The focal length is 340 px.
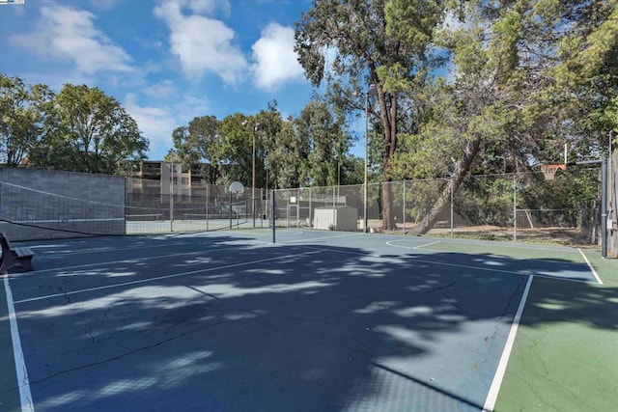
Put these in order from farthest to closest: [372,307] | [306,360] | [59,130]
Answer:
[59,130] → [372,307] → [306,360]

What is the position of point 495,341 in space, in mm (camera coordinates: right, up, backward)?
(2231, -1614, -4004)

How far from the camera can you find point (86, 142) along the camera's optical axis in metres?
34.2

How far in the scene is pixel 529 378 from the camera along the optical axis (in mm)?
3137

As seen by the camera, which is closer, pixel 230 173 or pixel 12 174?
pixel 12 174

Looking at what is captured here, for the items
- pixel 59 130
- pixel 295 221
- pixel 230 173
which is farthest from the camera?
pixel 230 173

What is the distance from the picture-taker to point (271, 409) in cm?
259

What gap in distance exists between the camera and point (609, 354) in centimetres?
367

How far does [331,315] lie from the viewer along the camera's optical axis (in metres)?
4.91

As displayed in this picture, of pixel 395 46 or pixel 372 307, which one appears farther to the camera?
pixel 395 46

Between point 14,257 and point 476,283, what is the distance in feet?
34.5

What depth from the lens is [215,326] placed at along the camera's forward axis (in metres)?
4.40

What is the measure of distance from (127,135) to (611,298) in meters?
40.7

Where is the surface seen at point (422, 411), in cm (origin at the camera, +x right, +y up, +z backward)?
(89, -161, -262)

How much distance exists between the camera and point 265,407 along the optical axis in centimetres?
262

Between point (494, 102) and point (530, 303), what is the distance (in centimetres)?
1305

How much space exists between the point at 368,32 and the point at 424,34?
166 inches

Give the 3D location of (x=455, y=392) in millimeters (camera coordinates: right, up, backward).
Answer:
(1263, -1609, -2895)

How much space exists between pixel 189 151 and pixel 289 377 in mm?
58288

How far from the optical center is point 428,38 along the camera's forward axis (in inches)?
778

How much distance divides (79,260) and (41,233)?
25.7ft

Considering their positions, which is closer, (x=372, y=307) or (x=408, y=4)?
(x=372, y=307)

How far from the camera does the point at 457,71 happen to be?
661 inches
